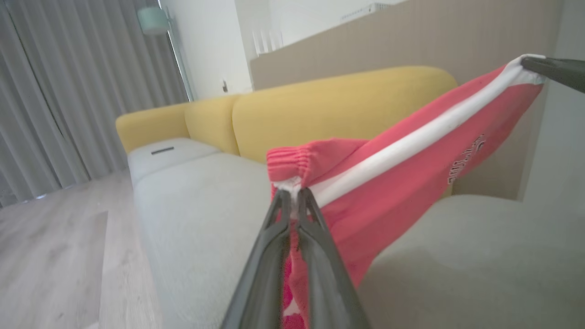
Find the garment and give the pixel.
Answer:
[411,183]

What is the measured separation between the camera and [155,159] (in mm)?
1418

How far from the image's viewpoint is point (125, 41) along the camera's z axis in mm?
2589

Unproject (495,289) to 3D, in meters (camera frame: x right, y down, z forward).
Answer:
(0.282, 0.160, 0.296)

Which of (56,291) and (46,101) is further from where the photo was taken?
(46,101)

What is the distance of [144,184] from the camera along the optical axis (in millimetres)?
1069

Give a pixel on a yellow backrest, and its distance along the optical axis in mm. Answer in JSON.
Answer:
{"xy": [338, 110], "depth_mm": 704}

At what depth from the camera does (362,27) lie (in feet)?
2.85

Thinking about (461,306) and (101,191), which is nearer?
(461,306)

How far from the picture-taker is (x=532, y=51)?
0.52 meters

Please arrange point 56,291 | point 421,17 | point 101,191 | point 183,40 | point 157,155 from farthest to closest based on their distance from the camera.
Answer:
point 183,40
point 101,191
point 157,155
point 56,291
point 421,17

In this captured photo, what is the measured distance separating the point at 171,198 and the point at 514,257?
3.009 ft

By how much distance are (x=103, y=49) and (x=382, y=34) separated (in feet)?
10.36

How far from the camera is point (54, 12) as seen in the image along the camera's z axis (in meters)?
2.15

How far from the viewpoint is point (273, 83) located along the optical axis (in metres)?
1.46

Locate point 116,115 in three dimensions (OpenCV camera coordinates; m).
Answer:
(-2.169, -0.726, 2.686)

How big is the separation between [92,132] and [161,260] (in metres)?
2.98

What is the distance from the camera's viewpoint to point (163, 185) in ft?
3.12

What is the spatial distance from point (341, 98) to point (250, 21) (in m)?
1.26
